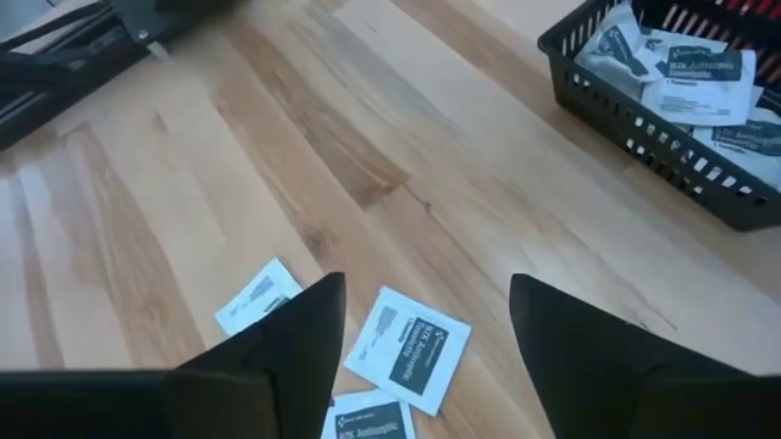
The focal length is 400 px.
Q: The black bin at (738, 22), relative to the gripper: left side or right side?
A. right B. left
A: A
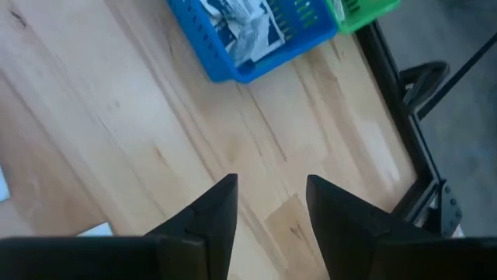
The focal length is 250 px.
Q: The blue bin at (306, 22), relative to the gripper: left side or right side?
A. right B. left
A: A
